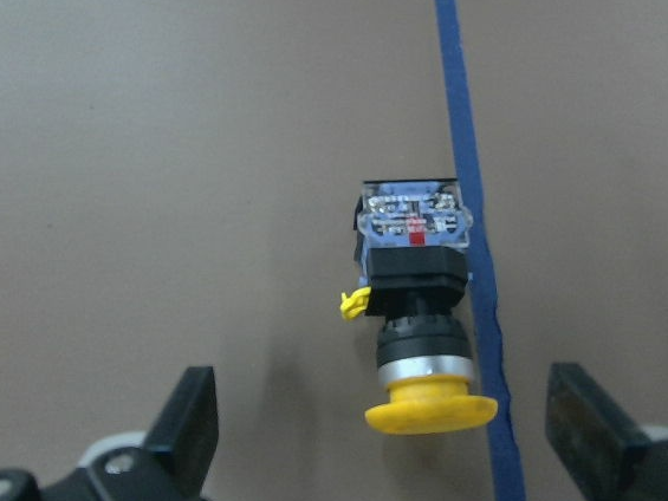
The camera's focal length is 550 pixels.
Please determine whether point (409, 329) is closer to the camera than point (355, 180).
Yes.
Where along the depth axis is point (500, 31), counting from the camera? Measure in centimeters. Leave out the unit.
24.4
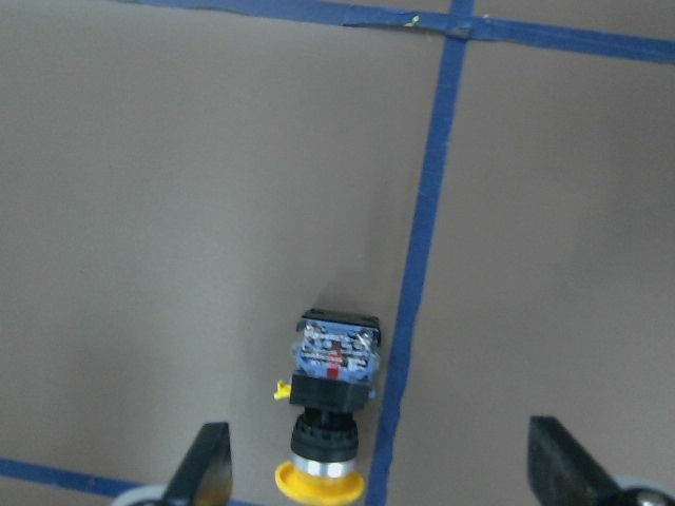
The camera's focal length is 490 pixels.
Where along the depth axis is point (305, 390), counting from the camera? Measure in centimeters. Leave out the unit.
19.8
